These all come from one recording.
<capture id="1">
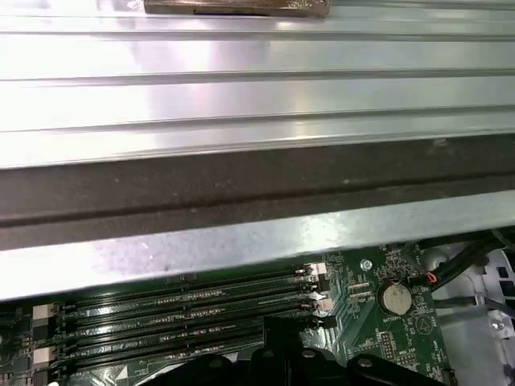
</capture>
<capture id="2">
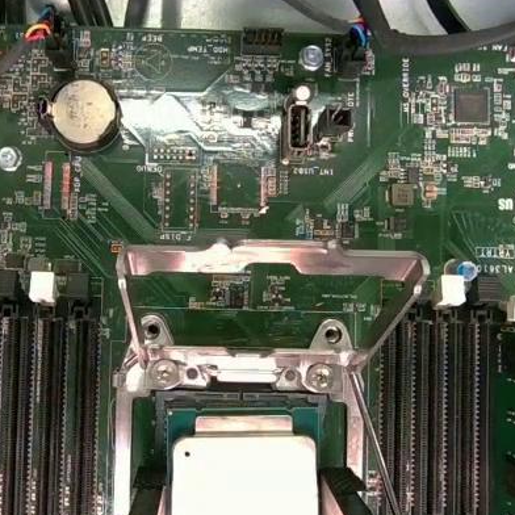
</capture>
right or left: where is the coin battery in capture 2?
left
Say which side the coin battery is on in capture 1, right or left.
right
